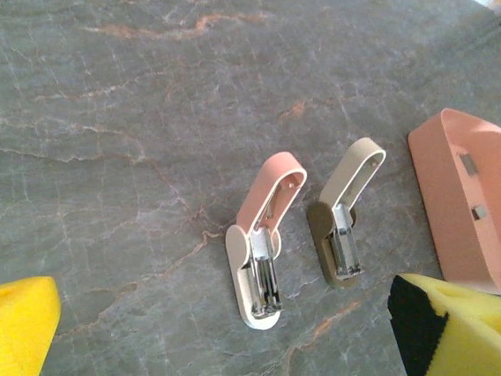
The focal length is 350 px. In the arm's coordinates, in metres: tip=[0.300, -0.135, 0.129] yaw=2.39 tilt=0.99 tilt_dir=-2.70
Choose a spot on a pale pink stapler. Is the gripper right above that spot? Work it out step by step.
Pale pink stapler: pixel (263, 244)
Going straight down, the gripper lands at: (119, 310)
Error right in the image ≈ 0.082 m
Error up in the image ≈ 0.040 m
Image right, in the arm's axes = (cos(yaw), sin(yaw)) = (cos(2.39), sin(2.39)) = (-0.731, 0.683)
Image up, in the arm's axes = (-sin(yaw), cos(yaw)) = (-0.683, -0.731)
Move = error right · image right + error up · image up = 0.082 · (-0.731, 0.683) + 0.040 · (-0.683, -0.731) = (-0.087, 0.027) m
Target = tip + move = (0.300, -0.135) + (-0.087, 0.027) = (0.213, -0.108) m
Distance to move = √((-0.087)² + 0.027²) = 0.091 m
Lined up (within 0.02 m)? 0.091 ≥ 0.02, so no
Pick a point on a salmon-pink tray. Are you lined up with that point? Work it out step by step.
Salmon-pink tray: pixel (451, 217)
Going straight down, the gripper lands at: (119, 310)
Error right in the image ≈ 0.285 m
Error up in the image ≈ 0.080 m
Image right, in the arm's axes = (cos(yaw), sin(yaw)) = (cos(2.39), sin(2.39)) = (-0.731, 0.683)
Image up, in the arm's axes = (-sin(yaw), cos(yaw)) = (-0.683, -0.731)
Move = error right · image right + error up · image up = 0.285 · (-0.731, 0.683) + 0.080 · (-0.683, -0.731) = (-0.263, 0.136) m
Target = tip + move = (0.300, -0.135) + (-0.263, 0.136) = (0.037, 0.001) m
Distance to move = √((-0.263)² + 0.136²) = 0.296 m
Lined up (within 0.02 m)? 0.296 ≥ 0.02, so no
